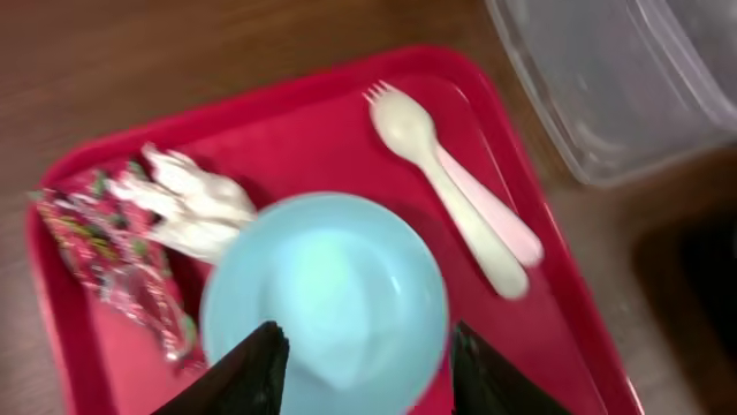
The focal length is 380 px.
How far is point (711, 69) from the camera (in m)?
0.292
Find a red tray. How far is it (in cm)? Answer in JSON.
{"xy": [288, 137], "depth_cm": 25.2}
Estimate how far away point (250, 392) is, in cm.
7.1
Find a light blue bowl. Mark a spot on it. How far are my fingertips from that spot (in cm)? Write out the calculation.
Where the fingertips would meet: pixel (365, 340), depth ≈ 9.5 cm
Light blue bowl: pixel (328, 270), depth ≈ 23.1 cm
Ahead = object depth − fingertip depth = 23.1 − 9.5 = 13.6 cm
Right of the fingertips ≈ -2.4 cm
Down from the fingertips ≈ 0.5 cm
Straight-line distance = √(ahead² + right² + down²) = √(13.6² + (-2.4)² + 0.5²) = 13.8 cm
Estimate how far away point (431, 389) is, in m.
0.228
